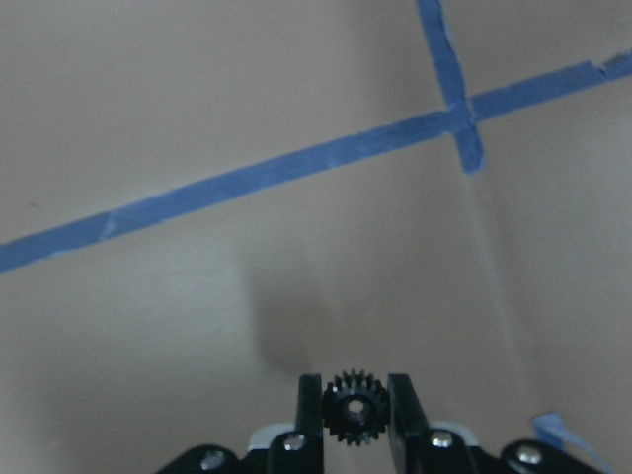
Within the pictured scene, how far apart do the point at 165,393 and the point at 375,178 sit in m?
0.117

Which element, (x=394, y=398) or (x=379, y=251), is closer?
(x=394, y=398)

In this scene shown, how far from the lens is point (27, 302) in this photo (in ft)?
0.570

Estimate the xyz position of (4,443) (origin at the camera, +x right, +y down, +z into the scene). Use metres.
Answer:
(-0.123, 0.080, 0.178)

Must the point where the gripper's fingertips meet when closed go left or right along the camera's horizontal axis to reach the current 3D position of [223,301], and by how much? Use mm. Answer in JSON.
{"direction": "left", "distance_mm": 49}

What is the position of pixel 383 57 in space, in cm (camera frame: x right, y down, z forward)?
(2.4, -6.8, 17.1)

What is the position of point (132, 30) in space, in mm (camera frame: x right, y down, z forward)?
(-68, -76, 167)

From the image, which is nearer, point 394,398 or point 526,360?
point 394,398

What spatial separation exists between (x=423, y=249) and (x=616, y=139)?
8.6cm

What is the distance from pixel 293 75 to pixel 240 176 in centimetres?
4.2

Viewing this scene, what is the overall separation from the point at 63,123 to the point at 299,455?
0.469 feet

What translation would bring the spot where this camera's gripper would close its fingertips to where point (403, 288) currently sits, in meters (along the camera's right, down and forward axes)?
(0.021, -0.038, 0.018)

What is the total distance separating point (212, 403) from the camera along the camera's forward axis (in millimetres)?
180

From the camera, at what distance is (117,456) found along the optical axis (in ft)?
0.591

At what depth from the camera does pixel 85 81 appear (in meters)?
0.168

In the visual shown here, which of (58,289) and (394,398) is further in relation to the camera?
(58,289)

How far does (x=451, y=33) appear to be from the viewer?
0.171m

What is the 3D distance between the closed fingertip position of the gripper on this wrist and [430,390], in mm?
39

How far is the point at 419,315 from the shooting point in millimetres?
180

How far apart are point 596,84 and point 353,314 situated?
0.129 metres

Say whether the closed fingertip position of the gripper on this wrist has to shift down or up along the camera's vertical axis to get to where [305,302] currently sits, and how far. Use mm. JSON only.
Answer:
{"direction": "up", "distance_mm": 33}

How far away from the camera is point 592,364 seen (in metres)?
0.184

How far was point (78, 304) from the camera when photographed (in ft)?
0.572

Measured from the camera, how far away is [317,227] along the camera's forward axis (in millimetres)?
175

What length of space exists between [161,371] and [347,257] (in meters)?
0.085
